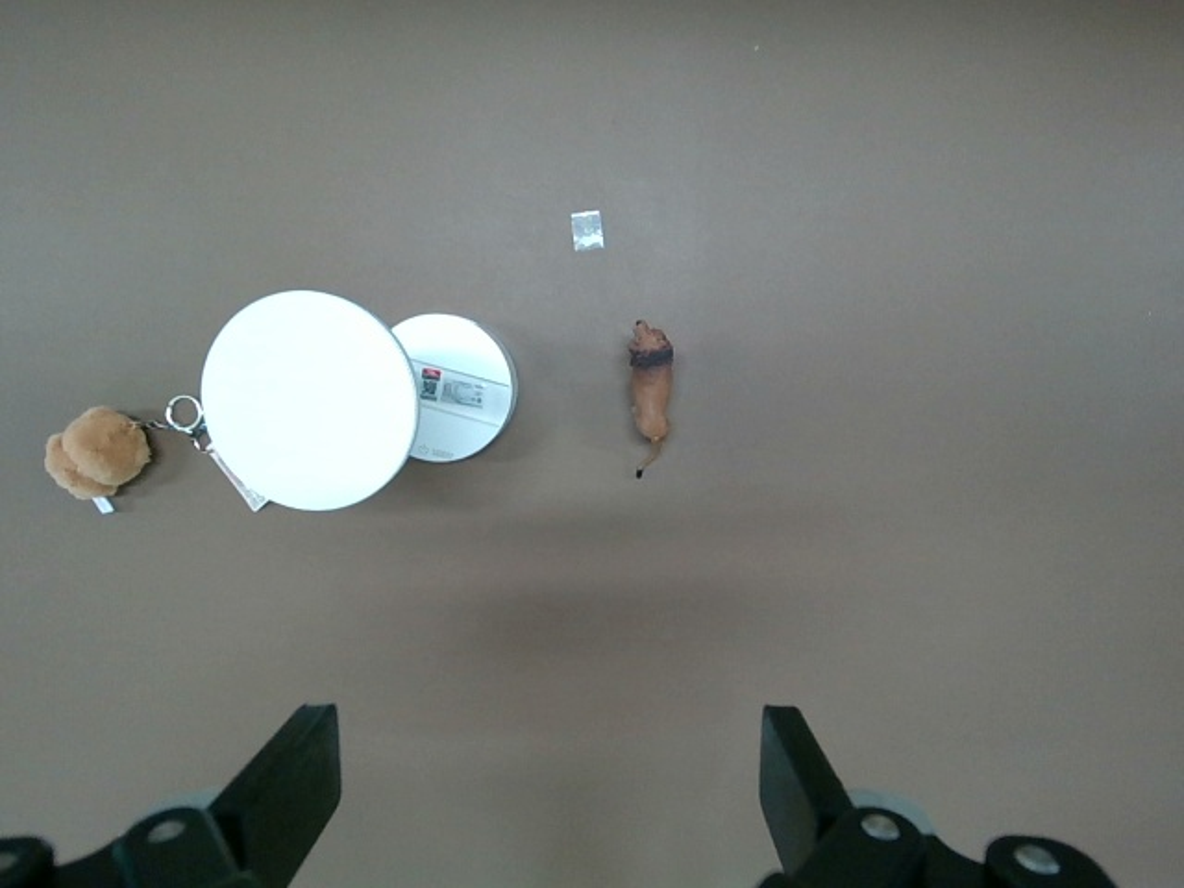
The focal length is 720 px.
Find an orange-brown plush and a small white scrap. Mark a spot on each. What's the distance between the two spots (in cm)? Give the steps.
Orange-brown plush: pixel (100, 452), depth ≈ 56.9 cm
Small white scrap: pixel (585, 222), depth ≈ 57.9 cm
Gap across the image ≈ 43.0 cm
Depth gap = 57.9 - 56.9 = 1.0 cm
Straight-line distance = √(gap across the image² + depth gap²) = √(43.0² + 1.0²) = 43.0 cm
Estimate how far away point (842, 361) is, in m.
0.595
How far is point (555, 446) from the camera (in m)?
0.607
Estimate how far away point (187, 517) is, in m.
0.617
